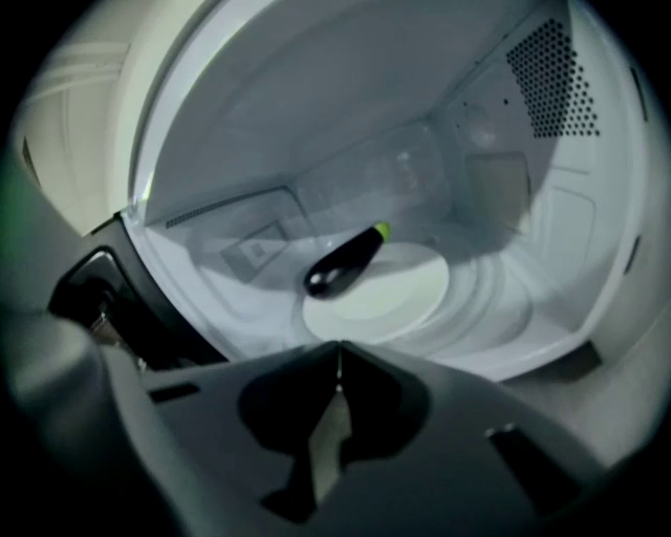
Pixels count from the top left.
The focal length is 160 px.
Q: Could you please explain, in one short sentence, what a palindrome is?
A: A palindrome is a word or phrase that reads the same forwards and backwards.
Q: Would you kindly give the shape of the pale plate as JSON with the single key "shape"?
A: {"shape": "round"}
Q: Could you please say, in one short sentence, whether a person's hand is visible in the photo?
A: No, there is no person's hand visible in the photo.
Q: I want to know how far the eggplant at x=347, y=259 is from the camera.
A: 177 millimetres
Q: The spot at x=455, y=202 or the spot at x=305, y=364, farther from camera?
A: the spot at x=455, y=202
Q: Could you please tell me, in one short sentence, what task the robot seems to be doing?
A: The robot seems to be placing something in a microwave or taking it out.
